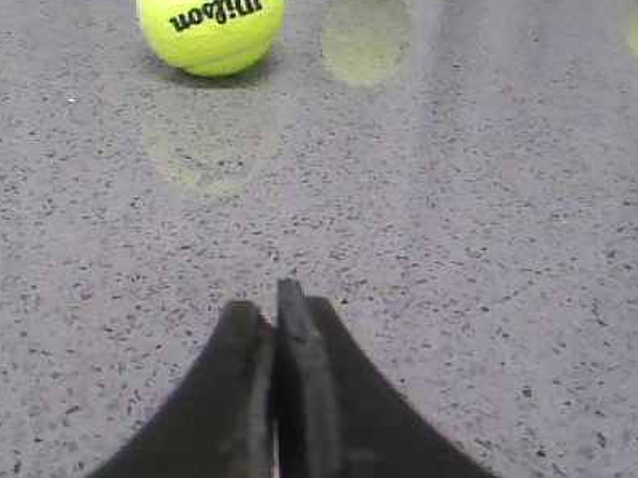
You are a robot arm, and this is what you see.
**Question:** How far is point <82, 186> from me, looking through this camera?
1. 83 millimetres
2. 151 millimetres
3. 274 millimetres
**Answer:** 3

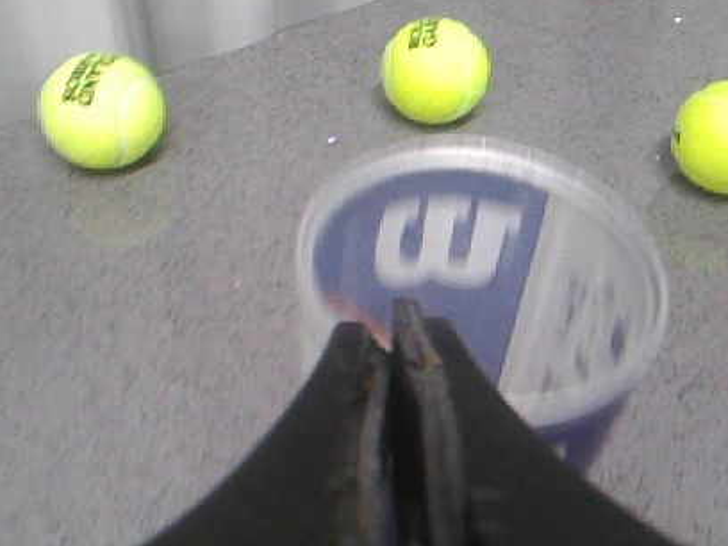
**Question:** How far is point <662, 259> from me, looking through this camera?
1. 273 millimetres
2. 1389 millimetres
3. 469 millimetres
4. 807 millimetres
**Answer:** 3

